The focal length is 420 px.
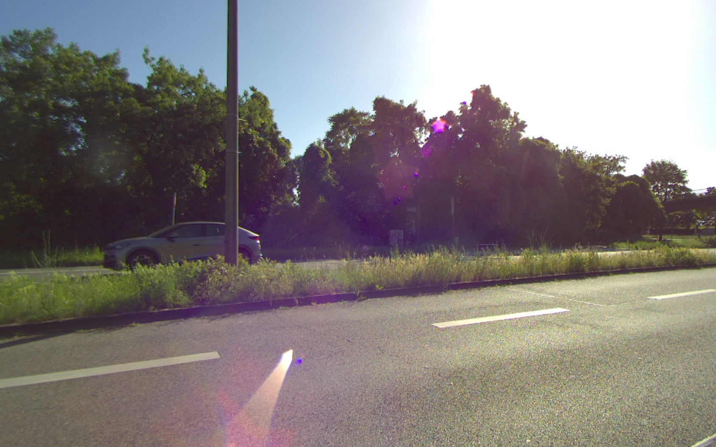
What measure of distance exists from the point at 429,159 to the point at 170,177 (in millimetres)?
22430

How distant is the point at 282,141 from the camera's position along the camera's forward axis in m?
30.7

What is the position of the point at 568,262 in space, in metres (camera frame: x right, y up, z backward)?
(6.53, -1.15, -12.64)

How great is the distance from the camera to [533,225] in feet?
131

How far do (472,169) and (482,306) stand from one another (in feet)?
95.8

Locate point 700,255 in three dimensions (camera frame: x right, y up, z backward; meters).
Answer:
(14.55, -1.31, -17.00)

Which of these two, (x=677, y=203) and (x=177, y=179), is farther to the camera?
(x=677, y=203)

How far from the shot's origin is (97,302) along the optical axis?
6.27m

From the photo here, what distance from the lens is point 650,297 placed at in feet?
28.7

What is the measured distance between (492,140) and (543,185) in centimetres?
623

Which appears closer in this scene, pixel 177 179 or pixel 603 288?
pixel 603 288

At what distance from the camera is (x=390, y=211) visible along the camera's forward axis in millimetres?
32626

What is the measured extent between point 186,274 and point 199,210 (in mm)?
23785

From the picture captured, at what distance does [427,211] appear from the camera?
109ft

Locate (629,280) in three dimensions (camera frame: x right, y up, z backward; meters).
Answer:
(7.59, -1.53, -11.30)

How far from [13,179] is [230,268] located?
2210cm

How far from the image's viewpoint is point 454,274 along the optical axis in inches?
398

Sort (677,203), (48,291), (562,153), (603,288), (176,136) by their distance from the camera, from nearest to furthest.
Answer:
(48,291) < (603,288) < (176,136) < (562,153) < (677,203)

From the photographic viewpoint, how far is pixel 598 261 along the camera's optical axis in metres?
13.4

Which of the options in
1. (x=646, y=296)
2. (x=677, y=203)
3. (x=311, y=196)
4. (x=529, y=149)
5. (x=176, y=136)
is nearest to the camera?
(x=646, y=296)

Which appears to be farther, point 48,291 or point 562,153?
point 562,153

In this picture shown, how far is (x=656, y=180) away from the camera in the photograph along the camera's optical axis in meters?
56.9

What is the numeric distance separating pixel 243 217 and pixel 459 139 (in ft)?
65.2
